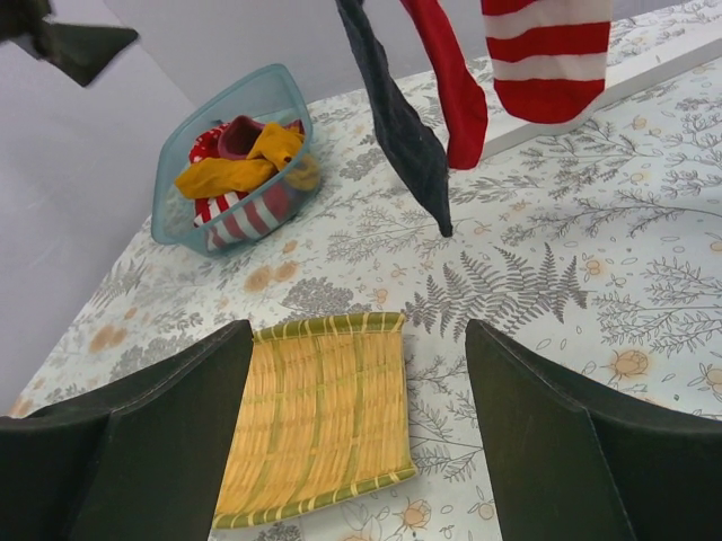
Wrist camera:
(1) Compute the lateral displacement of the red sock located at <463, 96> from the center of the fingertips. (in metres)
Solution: right 0.056 m
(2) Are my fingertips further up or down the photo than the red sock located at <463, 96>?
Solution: down
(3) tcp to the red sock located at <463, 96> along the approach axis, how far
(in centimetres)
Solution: roughly 14.7 cm
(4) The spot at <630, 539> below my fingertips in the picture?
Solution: yes
